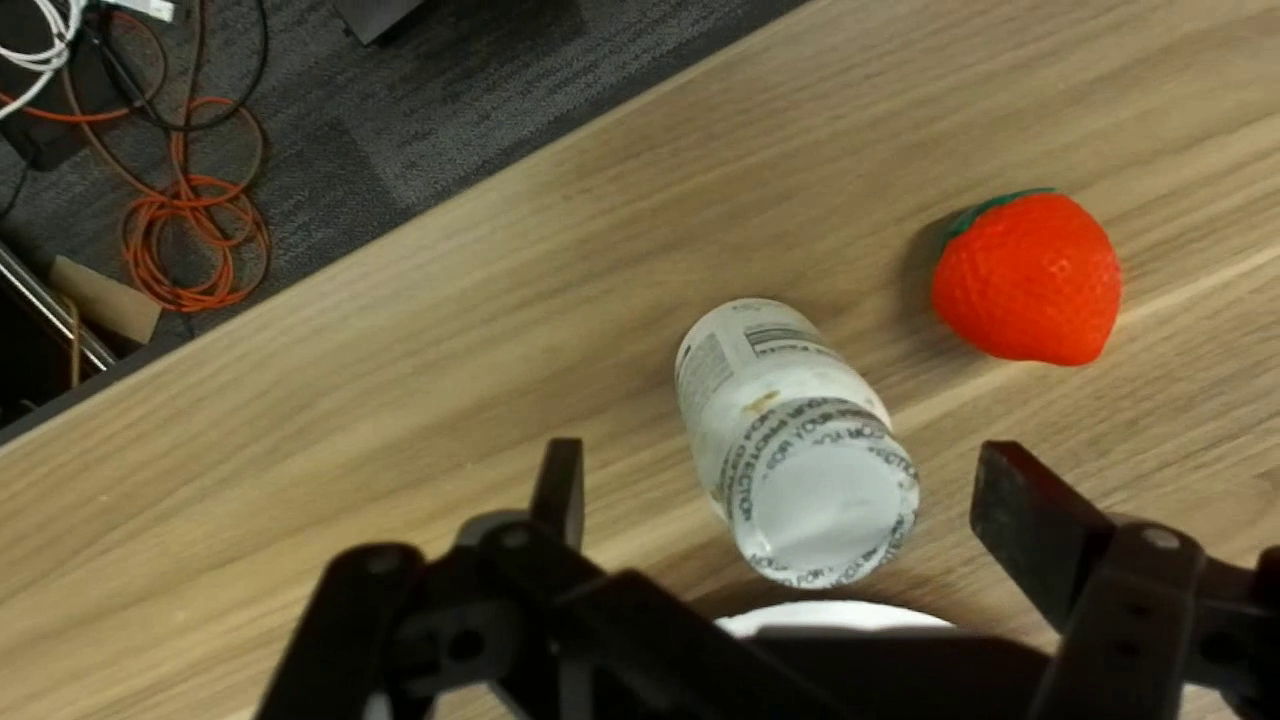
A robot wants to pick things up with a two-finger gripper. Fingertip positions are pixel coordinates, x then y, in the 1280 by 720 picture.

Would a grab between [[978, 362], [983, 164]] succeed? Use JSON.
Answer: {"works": true}

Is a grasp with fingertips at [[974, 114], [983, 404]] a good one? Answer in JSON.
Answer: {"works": true}

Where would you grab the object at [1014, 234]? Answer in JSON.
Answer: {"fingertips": [[1003, 399], [1015, 106]]}

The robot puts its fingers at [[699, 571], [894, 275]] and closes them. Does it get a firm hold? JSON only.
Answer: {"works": true}

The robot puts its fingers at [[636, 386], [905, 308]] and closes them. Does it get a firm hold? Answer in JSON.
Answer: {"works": false, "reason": "slips"}

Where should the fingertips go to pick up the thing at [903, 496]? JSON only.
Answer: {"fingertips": [[667, 495], [914, 373]]}

